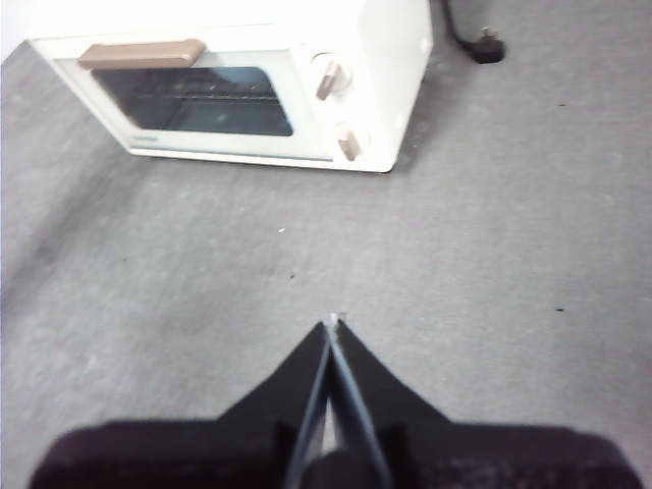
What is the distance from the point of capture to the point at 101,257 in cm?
55.8

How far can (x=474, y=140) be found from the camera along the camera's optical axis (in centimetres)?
50.6

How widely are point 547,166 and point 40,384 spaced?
56.6 cm

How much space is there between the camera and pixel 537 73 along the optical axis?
21.06 inches

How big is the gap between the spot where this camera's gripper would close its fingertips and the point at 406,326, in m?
0.288

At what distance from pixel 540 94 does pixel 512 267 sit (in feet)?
0.741

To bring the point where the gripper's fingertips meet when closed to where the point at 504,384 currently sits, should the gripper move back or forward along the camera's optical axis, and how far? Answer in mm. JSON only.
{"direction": "forward", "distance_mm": 230}

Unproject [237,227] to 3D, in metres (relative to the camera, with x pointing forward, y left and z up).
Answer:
(0.527, 0.111, 0.018)

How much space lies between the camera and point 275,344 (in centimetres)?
43.5

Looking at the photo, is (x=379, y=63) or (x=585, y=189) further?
(x=585, y=189)

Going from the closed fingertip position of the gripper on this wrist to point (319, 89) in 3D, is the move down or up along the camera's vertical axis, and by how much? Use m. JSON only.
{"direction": "up", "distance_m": 0.154}

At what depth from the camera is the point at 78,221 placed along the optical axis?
23.80 inches

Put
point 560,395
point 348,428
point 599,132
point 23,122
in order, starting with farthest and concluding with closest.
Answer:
point 23,122 → point 599,132 → point 560,395 → point 348,428

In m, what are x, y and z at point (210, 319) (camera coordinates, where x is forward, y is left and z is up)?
(0.469, 0.126, -0.078)

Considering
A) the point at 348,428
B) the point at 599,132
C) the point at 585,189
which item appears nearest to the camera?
the point at 348,428

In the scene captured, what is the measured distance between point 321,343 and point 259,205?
0.439 m

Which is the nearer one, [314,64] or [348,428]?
[348,428]

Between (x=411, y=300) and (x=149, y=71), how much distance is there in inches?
13.89

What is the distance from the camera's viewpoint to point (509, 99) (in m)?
0.525

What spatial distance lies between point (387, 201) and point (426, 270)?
0.096 meters

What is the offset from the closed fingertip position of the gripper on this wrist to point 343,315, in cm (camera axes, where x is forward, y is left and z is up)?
(29.9, -0.9, -4.2)

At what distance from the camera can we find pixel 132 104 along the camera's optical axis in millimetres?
535

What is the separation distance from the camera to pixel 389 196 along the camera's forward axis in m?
0.495

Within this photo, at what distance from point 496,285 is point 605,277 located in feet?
0.285

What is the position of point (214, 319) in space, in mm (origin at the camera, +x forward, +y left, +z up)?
(467, 122, -78)

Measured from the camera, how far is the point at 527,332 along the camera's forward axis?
1.247 feet
